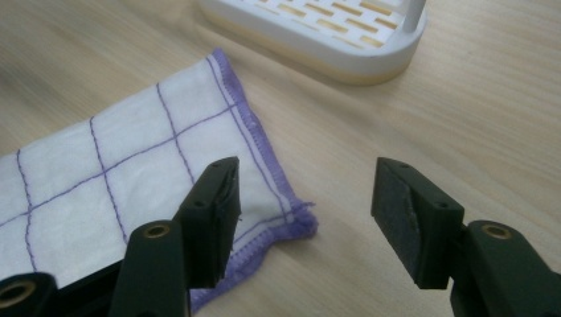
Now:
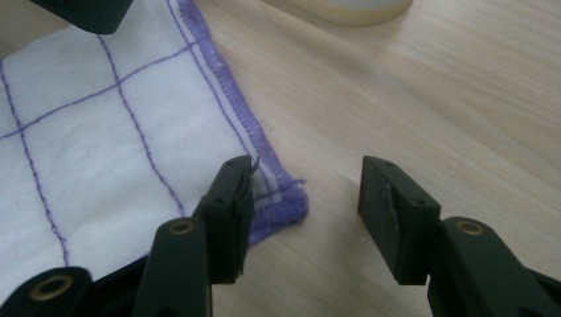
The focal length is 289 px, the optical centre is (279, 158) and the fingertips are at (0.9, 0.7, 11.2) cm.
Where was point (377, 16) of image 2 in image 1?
[379, 78]
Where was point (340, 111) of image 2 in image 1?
[349, 157]
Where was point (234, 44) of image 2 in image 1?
[264, 102]
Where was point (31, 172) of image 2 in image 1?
[112, 205]
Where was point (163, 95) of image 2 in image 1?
[209, 146]
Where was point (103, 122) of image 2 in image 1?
[164, 167]
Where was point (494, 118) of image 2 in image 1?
[478, 162]
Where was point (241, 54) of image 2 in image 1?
[269, 110]
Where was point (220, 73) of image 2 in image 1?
[253, 130]
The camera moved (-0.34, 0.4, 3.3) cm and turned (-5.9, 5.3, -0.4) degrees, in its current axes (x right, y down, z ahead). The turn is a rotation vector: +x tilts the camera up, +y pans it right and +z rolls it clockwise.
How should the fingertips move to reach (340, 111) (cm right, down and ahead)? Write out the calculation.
In image 1: (349, 157)
Lens distortion: small
Without the rotation = (349, 157) rotated by (5.9, -5.3, 0.4) degrees = (322, 128)
Shift in x = 322 - 340 = -18 px
Pixels from centre = 322 - 279 = 43 px
Depth = (focal length × move right - pixels from centre × move ahead) / shift = (289 × (-0.34) - 43 × 3.3) / (-18) = (-98.26 - 141.9) / (-18) = -240.16 / (-18) = 13.3 cm
Right of the camera = (x - centre x) × depth / focal length = (340 - 279) × 13.3 / 289 = 2.8 cm
Down from the camera = (y - centre y) × depth / focal length = (111 - 158) × 13.3 / 289 = -2.2 cm
From the fingertips = (right, down, depth) - fingertips = (2.8, -2.2, 13.3) - (0.9, 0.7, 11.2) = (1.9, -2.9, 2.1) cm
If I closed now, would that point be between the fingertips? no
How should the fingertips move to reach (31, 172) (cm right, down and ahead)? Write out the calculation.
In image 1: (112, 205)
Lens distortion: small
Without the rotation = (112, 205) rotated by (5.9, -5.3, 0.4) degrees = (76, 175)
Shift in x = 76 - 31 = 45 px
Pixels from centre = 76 - 279 = -203 px
Depth = (focal length × move right - pixels from centre × move ahead) / shift = (289 × (-0.34) - (-203) × 3.3) / 45 = (-98.26 - (-669.9)) / 45 = 571.64 / 45 = 12.7 cm
Right of the camera ≈ -11.1 cm
Down from the camera ≈ 0.6 cm
From the fingertips = (right, down, depth) - fingertips = (-11.1, 0.6, 12.7) - (0.9, 0.7, 11.2) = (-12.0, -0.1, 1.5) cm
If I closed now, would that point be between the fingertips? no
